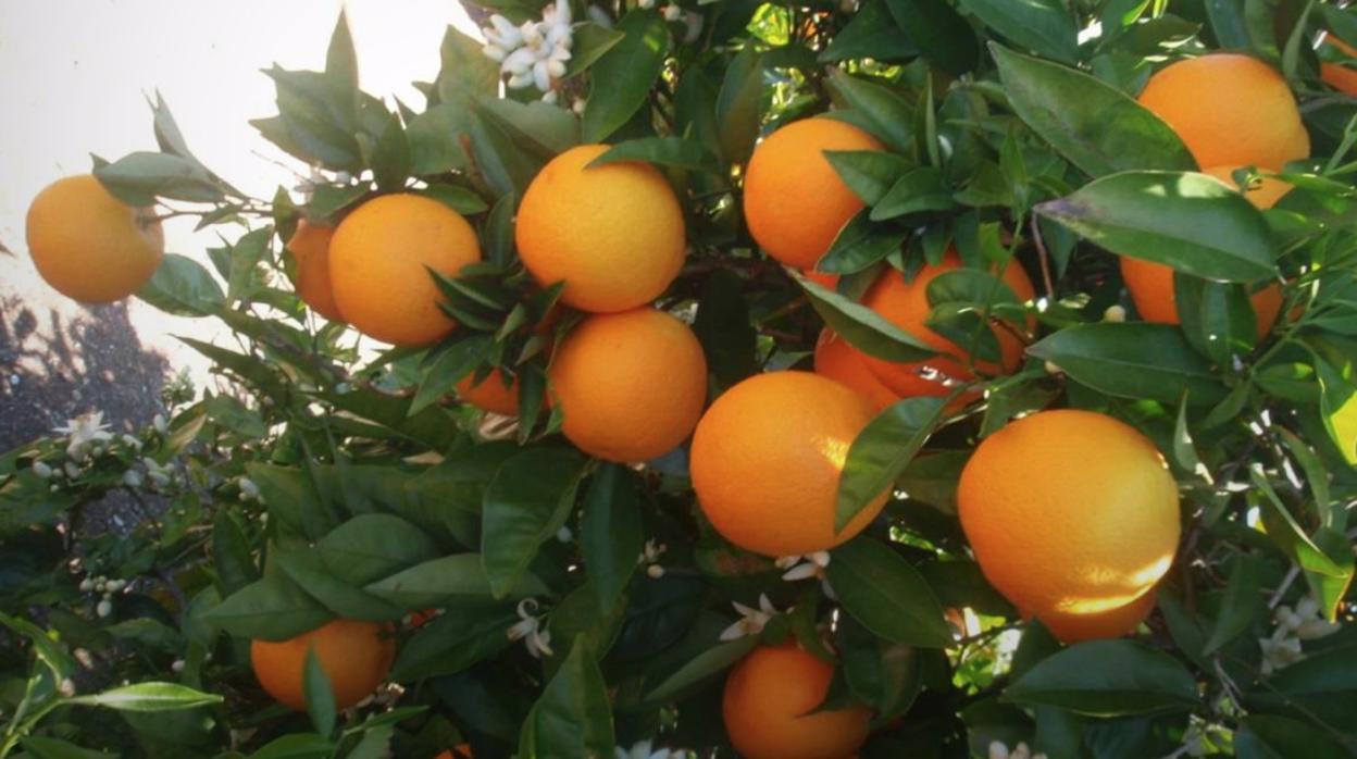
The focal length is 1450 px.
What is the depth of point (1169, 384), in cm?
50.8
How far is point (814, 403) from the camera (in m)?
0.562
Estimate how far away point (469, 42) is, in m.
0.693
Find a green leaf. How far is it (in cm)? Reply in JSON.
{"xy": [1172, 223], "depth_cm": 47.9}
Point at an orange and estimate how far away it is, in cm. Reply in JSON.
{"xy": [1071, 519], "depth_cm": 50.0}
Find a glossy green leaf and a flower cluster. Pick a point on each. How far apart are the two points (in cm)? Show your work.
Glossy green leaf: at (1107, 681), depth: about 56.0 cm
Flower cluster: at (1293, 633), depth: about 58.9 cm
Difference across the image: about 8.5 cm
Depth difference = 58.9 - 56.0 = 2.9 cm
Distance = sqrt(difference across the image^2 + depth difference^2) = sqrt(8.5^2 + 2.9^2) = 9.0 cm
